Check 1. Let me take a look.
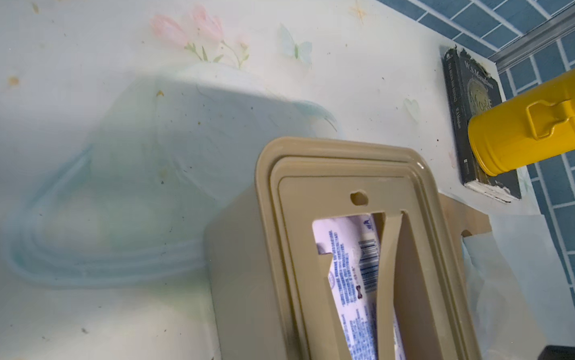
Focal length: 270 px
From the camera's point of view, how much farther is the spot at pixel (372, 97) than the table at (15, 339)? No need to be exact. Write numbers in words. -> two hundred forty millimetres
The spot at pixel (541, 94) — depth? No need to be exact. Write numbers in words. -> three hundred seventy-eight millimetres
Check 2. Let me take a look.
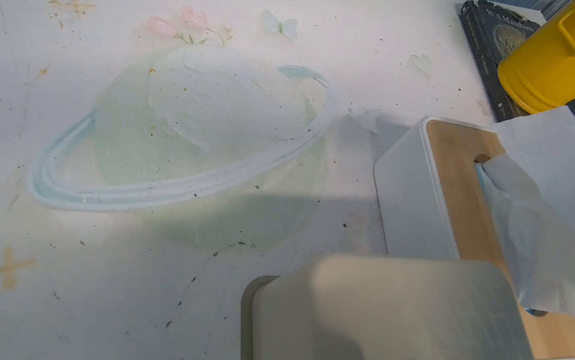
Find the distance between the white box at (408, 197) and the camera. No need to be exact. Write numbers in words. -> two hundred twenty-five millimetres
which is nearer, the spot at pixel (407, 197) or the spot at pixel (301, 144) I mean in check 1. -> the spot at pixel (301, 144)
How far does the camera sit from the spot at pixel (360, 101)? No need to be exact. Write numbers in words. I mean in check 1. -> three hundred thirty-five millimetres
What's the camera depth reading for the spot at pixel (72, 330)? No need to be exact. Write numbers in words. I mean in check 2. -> one hundred forty millimetres
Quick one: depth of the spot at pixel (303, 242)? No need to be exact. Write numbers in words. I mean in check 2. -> two hundred sixteen millimetres
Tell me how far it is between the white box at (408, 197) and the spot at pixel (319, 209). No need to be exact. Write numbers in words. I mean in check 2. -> seventy-one millimetres
